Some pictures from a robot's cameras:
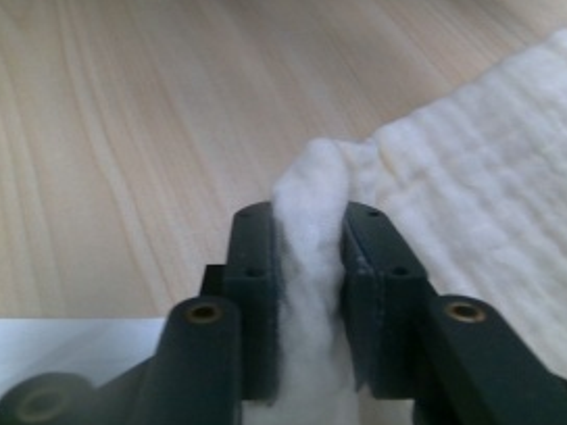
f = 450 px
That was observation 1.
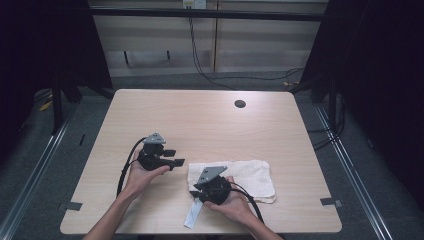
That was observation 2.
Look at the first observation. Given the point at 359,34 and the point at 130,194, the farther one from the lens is the point at 359,34.
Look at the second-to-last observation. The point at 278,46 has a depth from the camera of 149 millimeters.
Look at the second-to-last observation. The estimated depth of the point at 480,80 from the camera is 142 millimeters.
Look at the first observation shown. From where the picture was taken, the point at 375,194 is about 124 millimeters away.
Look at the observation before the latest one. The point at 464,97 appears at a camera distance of 139 millimeters.
